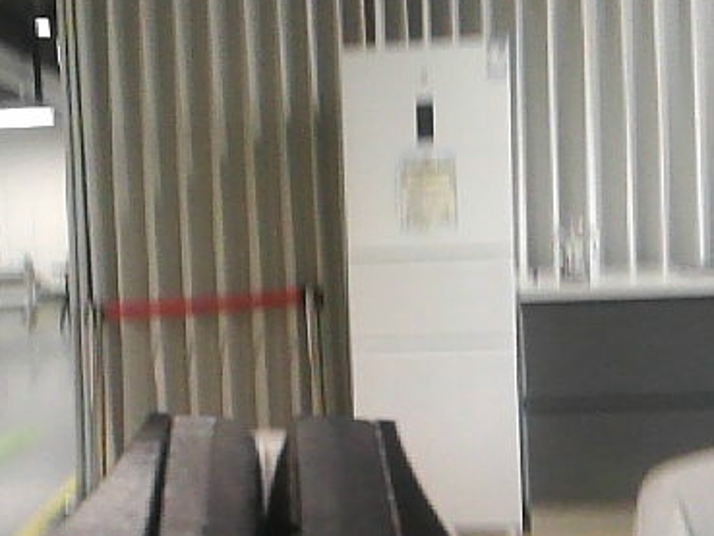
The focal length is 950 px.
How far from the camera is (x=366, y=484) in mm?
102

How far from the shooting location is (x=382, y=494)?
0.100 m

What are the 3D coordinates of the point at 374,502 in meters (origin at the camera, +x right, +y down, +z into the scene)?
(0.002, 0.024, 0.098)

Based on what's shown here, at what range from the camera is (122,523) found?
0.292ft

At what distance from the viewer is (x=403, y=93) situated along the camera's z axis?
3.315 meters

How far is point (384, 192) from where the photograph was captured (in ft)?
11.006

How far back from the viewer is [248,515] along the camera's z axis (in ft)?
0.318

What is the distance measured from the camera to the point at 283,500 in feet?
0.331

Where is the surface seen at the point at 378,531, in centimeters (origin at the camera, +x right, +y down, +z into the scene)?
(0.2, 2.6, 9.3)

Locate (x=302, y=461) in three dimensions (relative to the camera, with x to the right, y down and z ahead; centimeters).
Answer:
(-0.6, 2.1, 10.4)

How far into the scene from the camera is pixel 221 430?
114mm

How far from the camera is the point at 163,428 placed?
0.110 m
